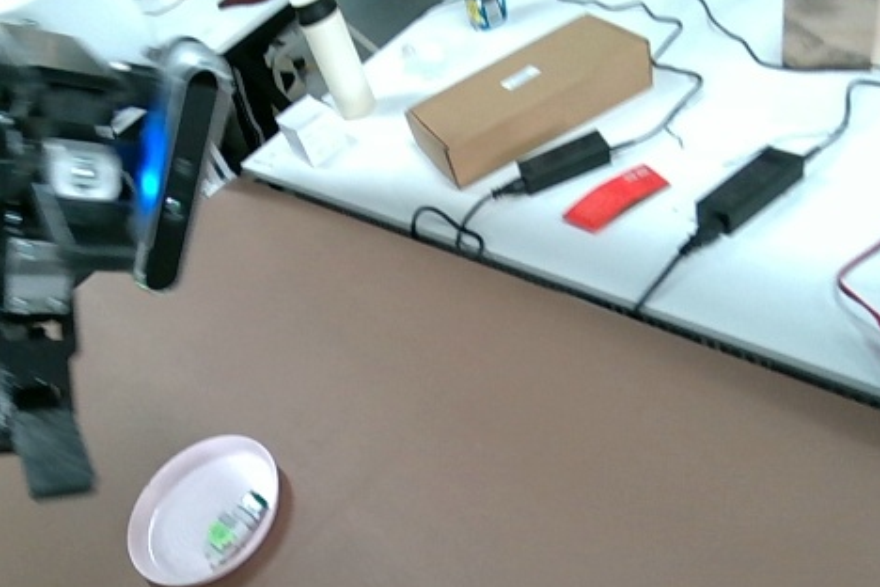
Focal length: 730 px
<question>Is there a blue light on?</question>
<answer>Yes, on the device at left.</answer>
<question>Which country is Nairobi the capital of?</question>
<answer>Kenya.</answer>
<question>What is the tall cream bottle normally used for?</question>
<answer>Holding drinks.</answer>
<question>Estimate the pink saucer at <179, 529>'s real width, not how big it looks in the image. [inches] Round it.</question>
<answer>7 inches</answer>
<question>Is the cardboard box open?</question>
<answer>No, the cardboard box is closed.</answer>
